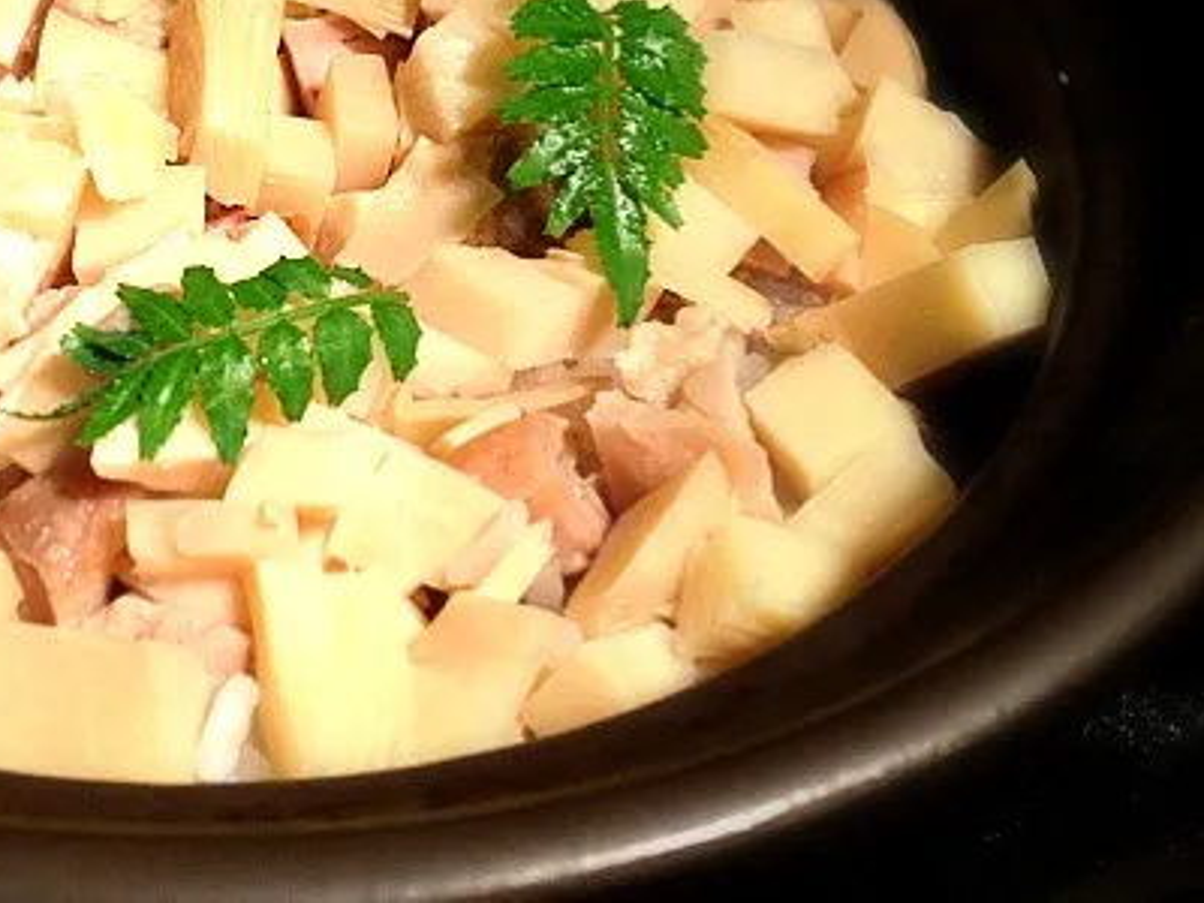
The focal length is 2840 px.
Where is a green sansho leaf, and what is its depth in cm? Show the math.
Pixel: (236, 350)
Edges: (25, 416), (410, 311)
Size in pixels = sqrt((410 - 25)^2 + (416 - 311)^2) = 399 px
Actual size ≈ 4.2 cm
Distance from the camera = focal length * actual size / size in pixels = 2840 * 4.2 / 399 = 29.9 cm
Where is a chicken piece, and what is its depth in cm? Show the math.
Pixel: (672, 449)
Edges: (588, 428), (772, 480)
Size in pixels = sqrt((772 - 588)^2 + (480 - 428)^2) = 191 px
Actual size ≈ 2.0 cm
Distance from the camera = focal length * actual size / size in pixels = 2840 * 2.0 / 191 = 29.7 cm
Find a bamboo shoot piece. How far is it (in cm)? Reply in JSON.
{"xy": [52, 705], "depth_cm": 27.8}
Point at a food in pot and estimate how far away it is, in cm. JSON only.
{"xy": [221, 278], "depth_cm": 31.7}
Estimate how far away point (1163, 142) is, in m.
0.33
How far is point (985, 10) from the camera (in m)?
0.36
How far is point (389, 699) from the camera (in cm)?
28.5
